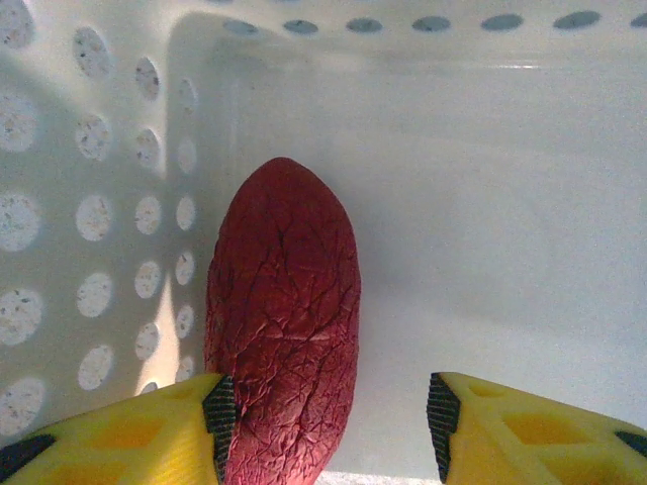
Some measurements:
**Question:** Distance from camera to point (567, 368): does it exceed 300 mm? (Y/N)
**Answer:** N.

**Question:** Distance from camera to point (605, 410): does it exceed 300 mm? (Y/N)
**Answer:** N.

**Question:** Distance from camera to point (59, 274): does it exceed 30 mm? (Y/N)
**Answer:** Y.

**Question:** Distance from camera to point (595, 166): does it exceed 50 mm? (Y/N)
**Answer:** Y.

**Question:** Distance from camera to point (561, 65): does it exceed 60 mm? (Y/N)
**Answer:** Y.

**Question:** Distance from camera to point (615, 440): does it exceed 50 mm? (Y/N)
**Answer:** Y.

